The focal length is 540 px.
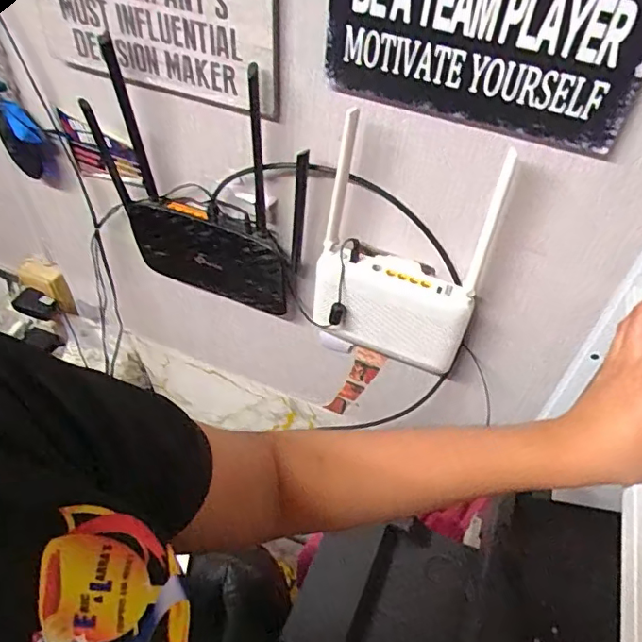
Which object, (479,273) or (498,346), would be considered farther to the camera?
(498,346)

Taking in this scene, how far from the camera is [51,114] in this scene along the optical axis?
2.493 feet

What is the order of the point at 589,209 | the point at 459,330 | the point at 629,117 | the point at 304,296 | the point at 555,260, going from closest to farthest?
1. the point at 629,117
2. the point at 589,209
3. the point at 555,260
4. the point at 459,330
5. the point at 304,296

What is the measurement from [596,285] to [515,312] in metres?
0.096

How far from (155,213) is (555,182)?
19.77 inches

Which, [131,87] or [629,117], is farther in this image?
[131,87]

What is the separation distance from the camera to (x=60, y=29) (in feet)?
2.141

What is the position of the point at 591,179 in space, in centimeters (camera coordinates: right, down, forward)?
(24.1, -12.6, 48.2)

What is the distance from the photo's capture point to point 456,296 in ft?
1.949

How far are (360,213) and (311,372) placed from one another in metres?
0.353

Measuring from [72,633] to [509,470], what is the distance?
0.283 metres

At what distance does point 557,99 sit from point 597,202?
0.109 metres

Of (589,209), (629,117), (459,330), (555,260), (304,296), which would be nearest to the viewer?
(629,117)

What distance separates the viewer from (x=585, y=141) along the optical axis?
45.7 centimetres

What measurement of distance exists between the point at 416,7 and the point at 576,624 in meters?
0.587

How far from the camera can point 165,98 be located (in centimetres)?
65.4

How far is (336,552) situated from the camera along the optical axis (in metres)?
0.698

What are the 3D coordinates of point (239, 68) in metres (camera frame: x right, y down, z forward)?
(-0.086, -0.267, 0.571)

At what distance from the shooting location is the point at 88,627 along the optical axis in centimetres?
20.5

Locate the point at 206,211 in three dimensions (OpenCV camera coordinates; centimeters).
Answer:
(-15.1, -14.4, 71.0)

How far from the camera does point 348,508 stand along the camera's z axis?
0.392 m

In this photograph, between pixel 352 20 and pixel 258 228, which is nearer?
pixel 352 20

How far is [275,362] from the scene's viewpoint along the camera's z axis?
0.936 m
